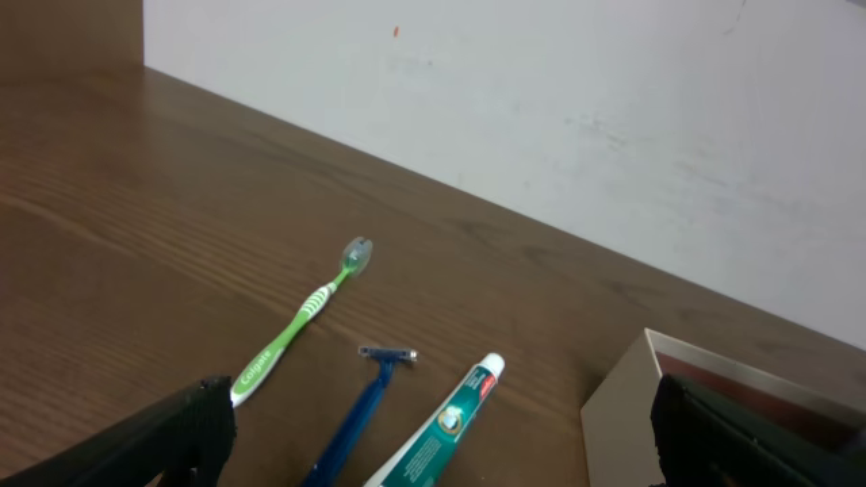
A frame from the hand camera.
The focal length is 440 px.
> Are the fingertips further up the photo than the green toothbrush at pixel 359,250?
no
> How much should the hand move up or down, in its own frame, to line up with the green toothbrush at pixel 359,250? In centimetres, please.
down by 11 centimetres
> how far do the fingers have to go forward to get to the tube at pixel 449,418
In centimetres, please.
13 centimetres
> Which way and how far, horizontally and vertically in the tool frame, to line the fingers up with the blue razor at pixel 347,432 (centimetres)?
left by 5 centimetres; down by 14 centimetres
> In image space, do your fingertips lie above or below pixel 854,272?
below
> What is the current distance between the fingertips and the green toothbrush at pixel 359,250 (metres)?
0.31 metres
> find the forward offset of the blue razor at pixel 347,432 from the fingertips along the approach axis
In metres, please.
0.11 metres
